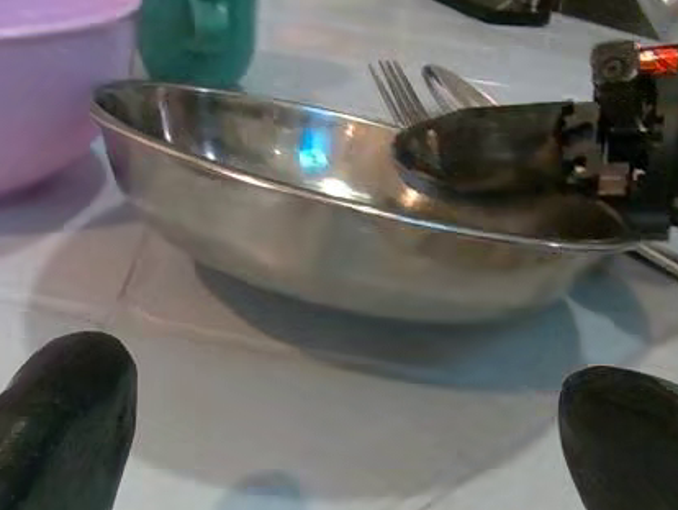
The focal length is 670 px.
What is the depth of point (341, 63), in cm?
44.6
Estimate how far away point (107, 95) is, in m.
0.21
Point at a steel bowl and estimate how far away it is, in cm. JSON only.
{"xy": [284, 194], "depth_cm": 14.1}
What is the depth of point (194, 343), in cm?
18.7
